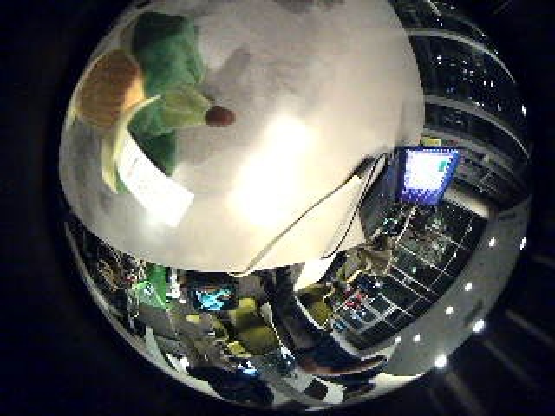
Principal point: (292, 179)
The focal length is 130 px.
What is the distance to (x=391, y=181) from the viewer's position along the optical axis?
38.0cm

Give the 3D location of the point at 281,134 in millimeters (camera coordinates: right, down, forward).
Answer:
(-14, -43, 139)

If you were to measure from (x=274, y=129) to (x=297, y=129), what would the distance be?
0.03 m

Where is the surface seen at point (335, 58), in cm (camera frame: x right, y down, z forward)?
(5.7, -16.2, 13.9)

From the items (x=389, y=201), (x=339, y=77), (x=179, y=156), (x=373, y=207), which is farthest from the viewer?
(x=389, y=201)

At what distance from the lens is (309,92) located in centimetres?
13.9

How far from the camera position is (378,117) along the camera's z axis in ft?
0.80

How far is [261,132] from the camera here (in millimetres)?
126

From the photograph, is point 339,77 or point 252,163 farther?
point 339,77

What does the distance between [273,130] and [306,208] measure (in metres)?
0.13

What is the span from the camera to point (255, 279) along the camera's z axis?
3.909 ft

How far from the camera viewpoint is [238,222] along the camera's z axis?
5.67 inches

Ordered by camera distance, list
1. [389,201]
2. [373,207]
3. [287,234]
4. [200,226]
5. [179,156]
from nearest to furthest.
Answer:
[179,156] → [200,226] → [287,234] → [373,207] → [389,201]

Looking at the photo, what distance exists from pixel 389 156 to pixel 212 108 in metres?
0.40

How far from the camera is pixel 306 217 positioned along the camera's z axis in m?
0.20

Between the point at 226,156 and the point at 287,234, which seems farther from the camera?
the point at 287,234

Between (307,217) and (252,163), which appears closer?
(252,163)

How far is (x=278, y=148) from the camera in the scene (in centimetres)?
14.2

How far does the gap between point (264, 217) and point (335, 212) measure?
0.16 meters

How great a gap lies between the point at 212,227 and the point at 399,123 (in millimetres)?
530

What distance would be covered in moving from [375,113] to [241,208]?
0.30 metres

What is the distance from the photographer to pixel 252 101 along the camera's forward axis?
0.11m

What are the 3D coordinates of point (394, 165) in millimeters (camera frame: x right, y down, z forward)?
(317, -25, 352)
